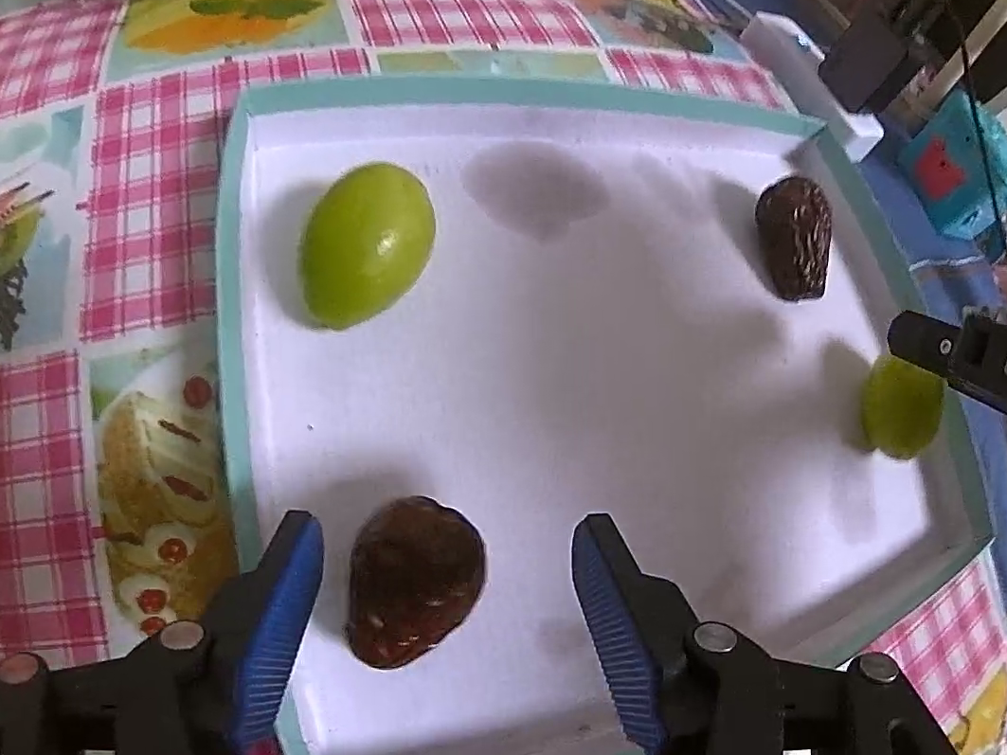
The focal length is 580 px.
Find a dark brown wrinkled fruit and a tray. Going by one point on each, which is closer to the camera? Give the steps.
Dark brown wrinkled fruit: at (419, 561), depth ≈ 13.2 cm
Tray: at (592, 342), depth ≈ 19.5 cm
Depths: 13.2 < 19.5
Closer: dark brown wrinkled fruit
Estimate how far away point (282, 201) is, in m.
0.20
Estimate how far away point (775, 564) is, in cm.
17.5
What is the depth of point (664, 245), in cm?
21.9
